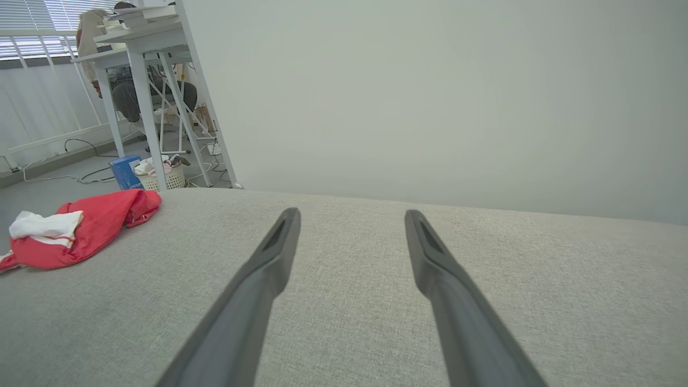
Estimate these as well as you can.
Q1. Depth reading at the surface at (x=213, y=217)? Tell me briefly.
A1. Roughly 17.5 inches from the viewpoint.

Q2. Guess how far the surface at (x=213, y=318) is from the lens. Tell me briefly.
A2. It's roughly 2.5 inches from the lens.

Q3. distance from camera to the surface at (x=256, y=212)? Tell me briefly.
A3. About 17.7 inches.

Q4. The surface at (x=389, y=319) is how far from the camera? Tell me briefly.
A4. It's 9.5 inches away.

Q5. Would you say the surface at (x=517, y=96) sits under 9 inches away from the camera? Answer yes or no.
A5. no

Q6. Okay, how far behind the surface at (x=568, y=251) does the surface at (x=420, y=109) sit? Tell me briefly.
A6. Depth difference is 10.3 inches.

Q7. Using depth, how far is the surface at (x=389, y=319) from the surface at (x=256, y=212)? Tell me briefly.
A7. Straight line: 11.6 inches.

